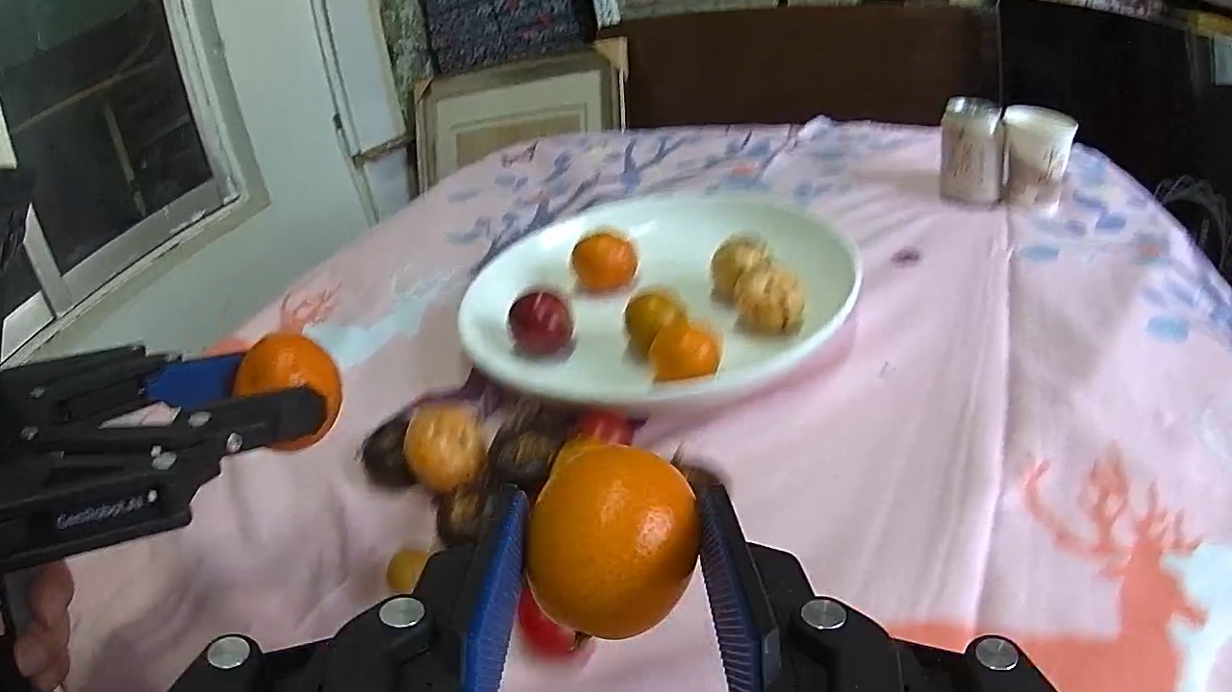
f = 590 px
Of the plate @ (678, 233) and the orange fruit @ (614, 519), the camera is closer to the orange fruit.
Measured across, the orange fruit @ (614, 519) comes to 3.4 cm.
Measured from the camera, the cherry tomato @ (598, 424) is 27.9 cm away.
As the crow flies, the cherry tomato @ (598, 424) to the plate @ (678, 233) is 23.1 cm.
A string stretched from the can @ (972, 124) to the orange fruit @ (614, 519) would measure 50.3 cm.
